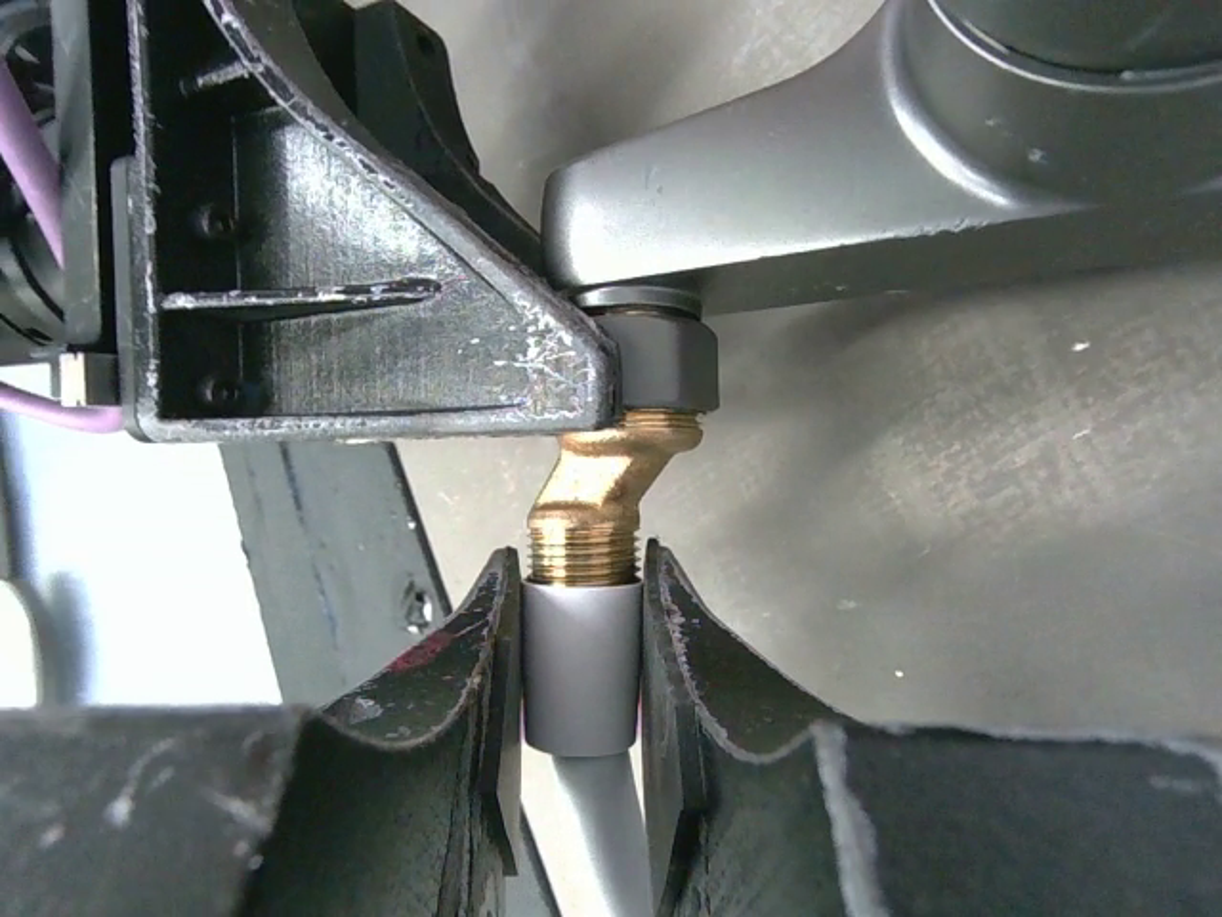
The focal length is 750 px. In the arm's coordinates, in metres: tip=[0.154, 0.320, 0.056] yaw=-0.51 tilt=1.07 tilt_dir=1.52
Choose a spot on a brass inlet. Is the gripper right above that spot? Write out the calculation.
Brass inlet: at (583, 520)
Going straight down, the gripper lands at: (592, 566)
Gap right in the image ≈ 0.017 m
Gap up in the image ≈ 0.011 m
Image right, in the arm's axes = (cos(yaw), sin(yaw)) = (cos(-0.51), sin(-0.51)) = (0.873, -0.488)
Image up, in the arm's axes = (-sin(yaw), cos(yaw)) = (0.488, 0.873)
Move = gap right × image right + gap up × image up = 0.017 × (0.873, -0.488) + 0.011 × (0.488, 0.873) = (0.020, 0.001) m
Goal = tip + move = (0.154, 0.320) + (0.020, 0.001) = (0.174, 0.321) m
Distance to move = √(0.020² + 0.001²) = 0.02002 m
Lined up (within 0.02 m)? 0.02002 ≥ 0.02, so no
